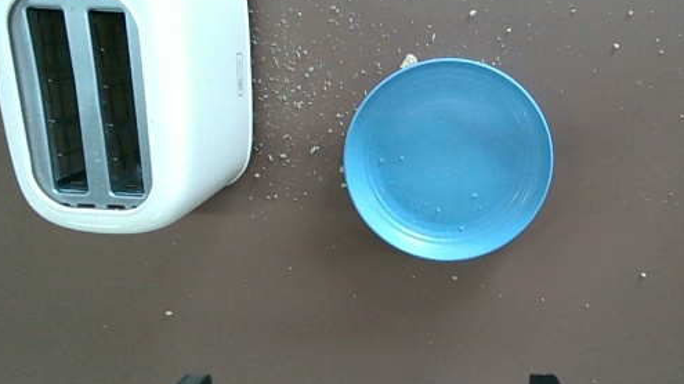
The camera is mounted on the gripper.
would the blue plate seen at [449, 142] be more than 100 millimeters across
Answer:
Yes
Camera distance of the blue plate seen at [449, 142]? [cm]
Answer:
52.0 centimeters
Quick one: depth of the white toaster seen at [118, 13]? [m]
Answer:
0.361 meters
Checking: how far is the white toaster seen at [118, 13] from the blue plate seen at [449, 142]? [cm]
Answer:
29.6 centimeters
